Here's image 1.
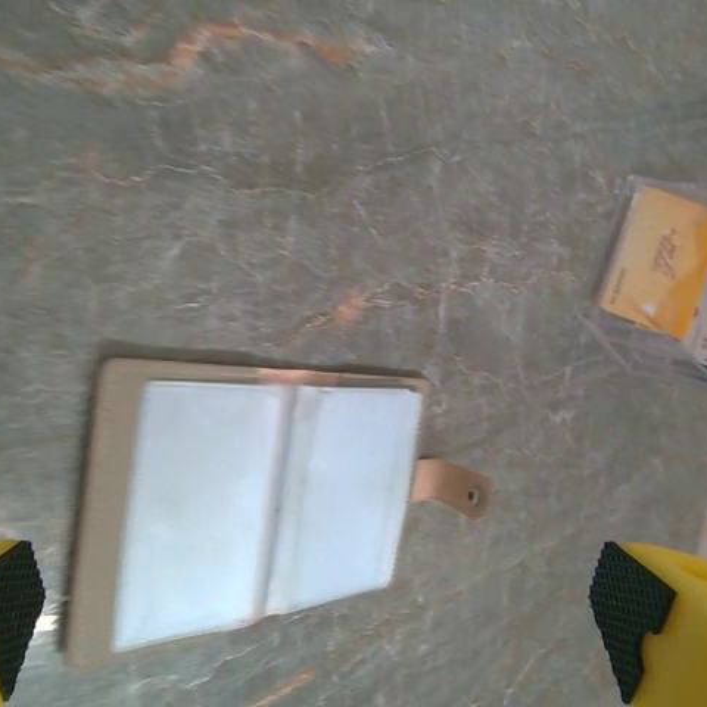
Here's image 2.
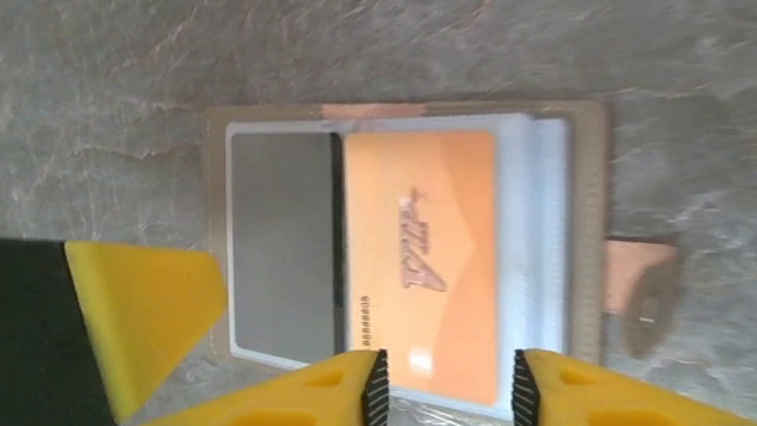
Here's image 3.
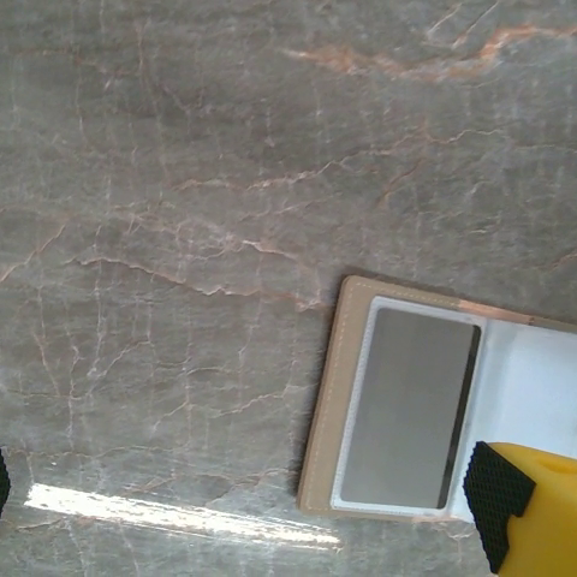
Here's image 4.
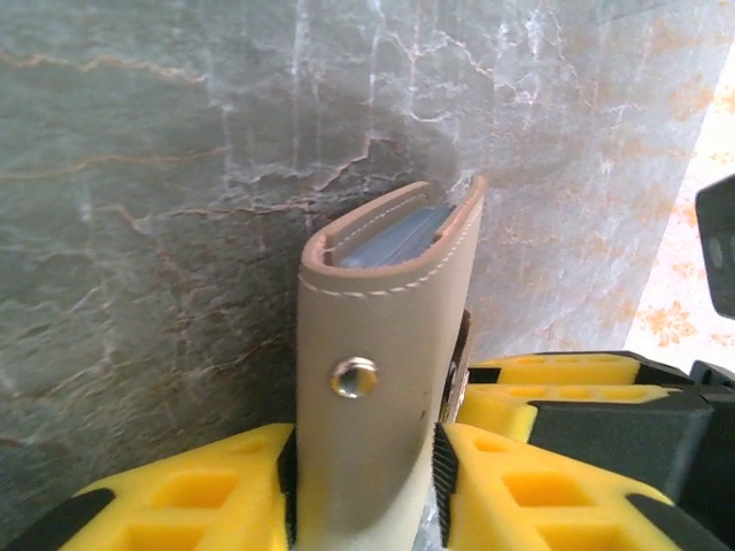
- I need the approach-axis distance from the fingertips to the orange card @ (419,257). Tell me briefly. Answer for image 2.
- Roughly 7.9 cm.
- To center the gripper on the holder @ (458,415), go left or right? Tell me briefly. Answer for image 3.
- Right, as far as I can tell.
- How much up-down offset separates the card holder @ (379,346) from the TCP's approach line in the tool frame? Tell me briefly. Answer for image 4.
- Shift 3.3 cm up to line up.
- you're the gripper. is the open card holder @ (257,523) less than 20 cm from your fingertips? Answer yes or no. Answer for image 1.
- Yes.
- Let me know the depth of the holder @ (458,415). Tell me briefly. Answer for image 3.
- Somewhere near 21.8 cm.
